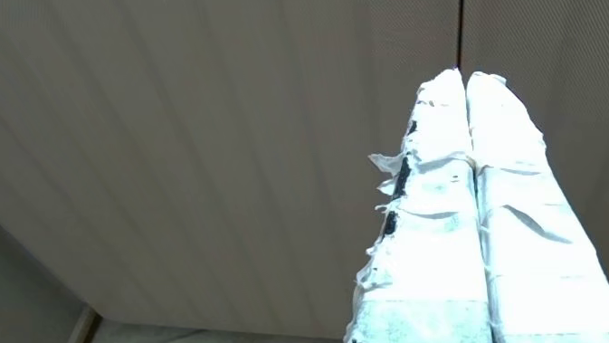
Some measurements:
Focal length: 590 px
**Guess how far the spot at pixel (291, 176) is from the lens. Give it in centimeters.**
45.6cm.

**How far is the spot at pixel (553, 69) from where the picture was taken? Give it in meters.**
0.313m.

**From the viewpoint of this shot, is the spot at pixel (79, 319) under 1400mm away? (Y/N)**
Y.

